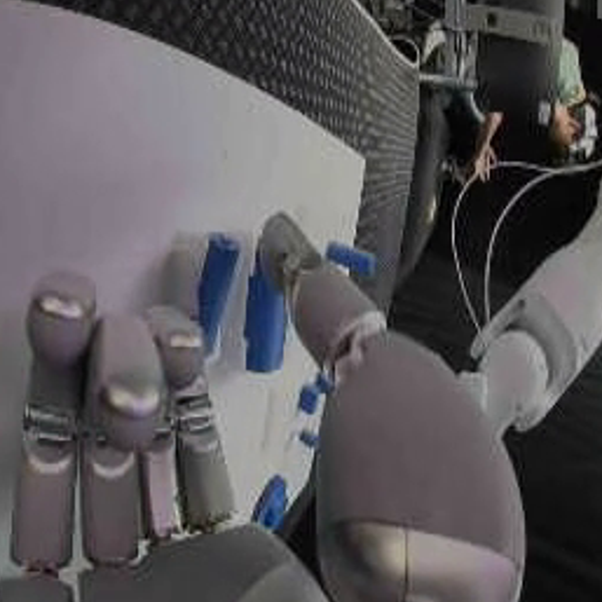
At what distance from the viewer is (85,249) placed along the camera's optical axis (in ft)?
0.32

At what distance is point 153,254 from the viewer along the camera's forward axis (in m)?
0.13

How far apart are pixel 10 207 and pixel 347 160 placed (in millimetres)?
287

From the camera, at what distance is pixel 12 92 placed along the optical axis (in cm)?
6.2

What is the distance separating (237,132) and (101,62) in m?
0.08

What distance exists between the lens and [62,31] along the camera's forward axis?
7.1 cm

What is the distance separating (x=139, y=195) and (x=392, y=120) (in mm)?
430

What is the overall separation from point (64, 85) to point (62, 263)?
51 millimetres

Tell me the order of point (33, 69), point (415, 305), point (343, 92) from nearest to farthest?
point (33, 69), point (343, 92), point (415, 305)

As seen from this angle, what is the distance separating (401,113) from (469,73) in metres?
0.77

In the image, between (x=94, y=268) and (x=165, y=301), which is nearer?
(x=94, y=268)

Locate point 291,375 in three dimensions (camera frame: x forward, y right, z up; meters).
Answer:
(0.285, -0.008, -0.055)

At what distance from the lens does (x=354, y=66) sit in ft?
0.95

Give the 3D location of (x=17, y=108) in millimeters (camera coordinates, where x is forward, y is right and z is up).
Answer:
(64, -84, 52)

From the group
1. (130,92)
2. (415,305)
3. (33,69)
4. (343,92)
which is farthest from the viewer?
(415,305)

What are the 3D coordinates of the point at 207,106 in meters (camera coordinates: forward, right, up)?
(0.137, -0.042, 0.076)

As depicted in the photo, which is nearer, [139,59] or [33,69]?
[33,69]

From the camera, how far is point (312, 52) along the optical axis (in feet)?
0.70

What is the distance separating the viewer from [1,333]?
0.07m

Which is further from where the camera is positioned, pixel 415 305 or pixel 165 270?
pixel 415 305

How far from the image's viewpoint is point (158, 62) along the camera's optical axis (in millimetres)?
108

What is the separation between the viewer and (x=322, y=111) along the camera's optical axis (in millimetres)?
245

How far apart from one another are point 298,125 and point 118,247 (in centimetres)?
15.0
